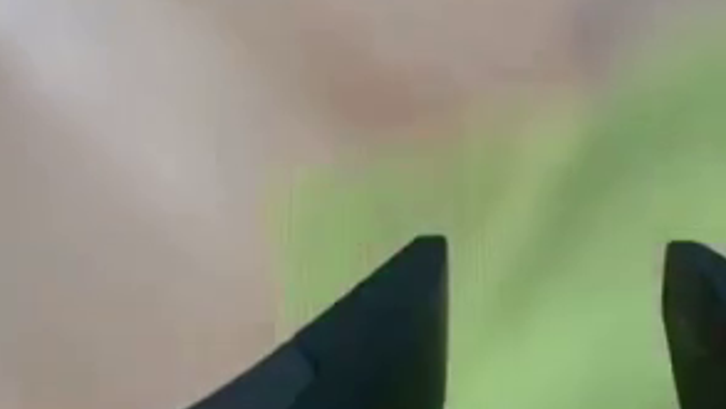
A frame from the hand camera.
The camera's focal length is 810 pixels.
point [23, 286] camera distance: 0.33 meters
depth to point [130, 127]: 0.38 meters
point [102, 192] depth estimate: 0.35 meters
